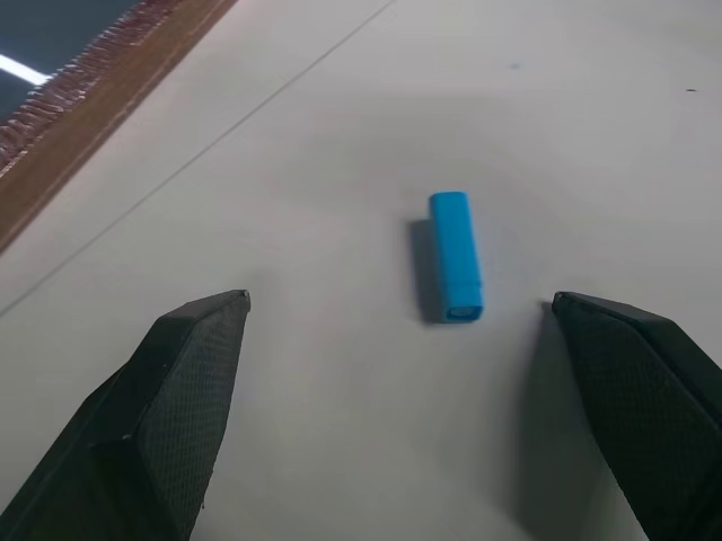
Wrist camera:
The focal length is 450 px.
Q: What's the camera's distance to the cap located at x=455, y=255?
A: 100 mm, roughly.
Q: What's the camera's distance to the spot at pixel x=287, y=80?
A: 156 mm, roughly.
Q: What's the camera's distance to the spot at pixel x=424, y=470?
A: 86 mm, roughly.
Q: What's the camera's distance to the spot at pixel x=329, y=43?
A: 164 mm, roughly.
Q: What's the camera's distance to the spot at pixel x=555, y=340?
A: 99 mm, roughly.
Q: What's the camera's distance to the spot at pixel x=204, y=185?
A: 133 mm, roughly.
